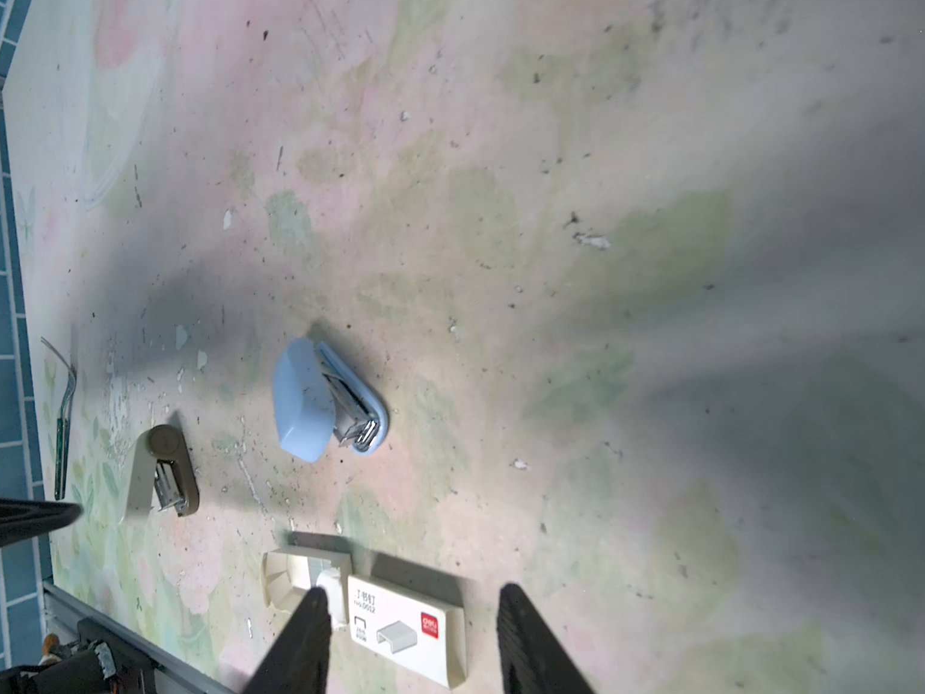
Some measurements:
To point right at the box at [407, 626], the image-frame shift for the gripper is down.
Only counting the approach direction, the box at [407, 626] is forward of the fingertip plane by 4.8 cm.
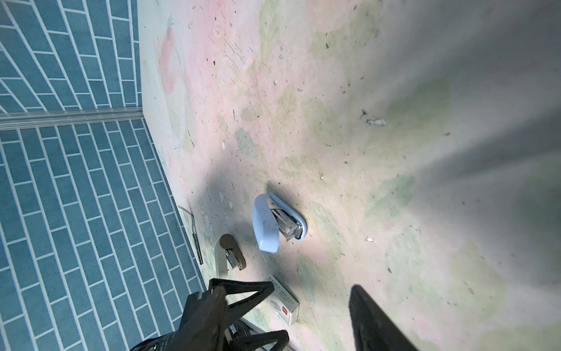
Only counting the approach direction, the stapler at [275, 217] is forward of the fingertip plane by 10.7 cm.
